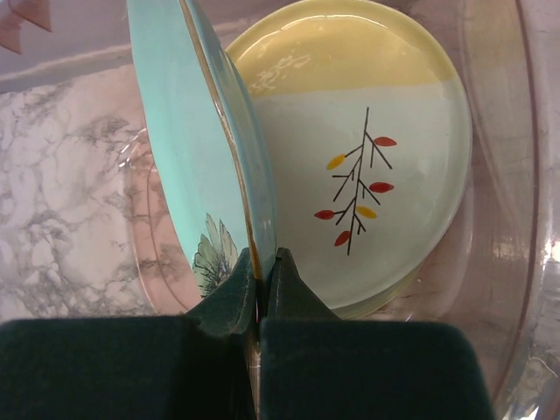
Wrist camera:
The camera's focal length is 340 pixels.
Q1. Give me the depth of the spot at pixel (x=493, y=337).
A1. 0.219 m

Q2. Guess how far the spot at pixel (x=245, y=78) is from the lens.
A2. 0.255 m

Q3. Tell me the distance between the camera and the spot at pixel (x=217, y=314).
A3. 0.080 m

Q4. Report the depth value at the spot at pixel (x=78, y=208).
A4. 0.452 m

Q5. At what distance from the camera does the spot at pixel (x=31, y=99) appear?
A5. 0.519 m

